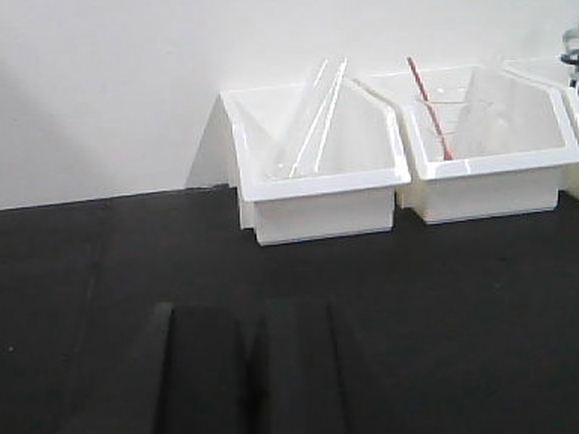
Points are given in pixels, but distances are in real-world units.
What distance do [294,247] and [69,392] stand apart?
10.41 inches

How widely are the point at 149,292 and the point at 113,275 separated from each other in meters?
0.055

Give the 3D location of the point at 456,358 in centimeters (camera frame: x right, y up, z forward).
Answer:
(10.8, -9.1, 49.9)

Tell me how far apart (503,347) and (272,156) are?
0.412m

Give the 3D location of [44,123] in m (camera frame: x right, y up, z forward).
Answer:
(-0.278, 0.105, 0.823)

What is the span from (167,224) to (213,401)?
0.681 m

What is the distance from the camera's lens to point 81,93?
82.0cm

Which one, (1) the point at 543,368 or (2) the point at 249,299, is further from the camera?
(2) the point at 249,299

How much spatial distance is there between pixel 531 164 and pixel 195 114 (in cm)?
37.4

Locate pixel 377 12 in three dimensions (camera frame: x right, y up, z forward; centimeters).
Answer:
(10.1, 23.6, 84.8)

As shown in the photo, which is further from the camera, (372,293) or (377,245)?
(377,245)

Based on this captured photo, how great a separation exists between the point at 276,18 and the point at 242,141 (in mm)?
227

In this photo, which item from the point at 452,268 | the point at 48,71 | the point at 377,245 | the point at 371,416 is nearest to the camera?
the point at 371,416

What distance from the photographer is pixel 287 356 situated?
0.100 m

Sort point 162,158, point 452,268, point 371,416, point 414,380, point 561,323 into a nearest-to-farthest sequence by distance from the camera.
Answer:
1. point 371,416
2. point 414,380
3. point 561,323
4. point 452,268
5. point 162,158

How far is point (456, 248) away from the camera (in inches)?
25.98

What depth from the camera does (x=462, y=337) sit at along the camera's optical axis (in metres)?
0.523

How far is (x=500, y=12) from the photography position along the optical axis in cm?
87.3

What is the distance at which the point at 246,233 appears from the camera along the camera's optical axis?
72.4 cm

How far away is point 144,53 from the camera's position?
2.679 ft

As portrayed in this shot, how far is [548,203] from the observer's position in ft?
2.384

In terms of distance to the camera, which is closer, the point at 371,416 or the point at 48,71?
the point at 371,416

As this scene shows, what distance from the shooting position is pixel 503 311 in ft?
1.817
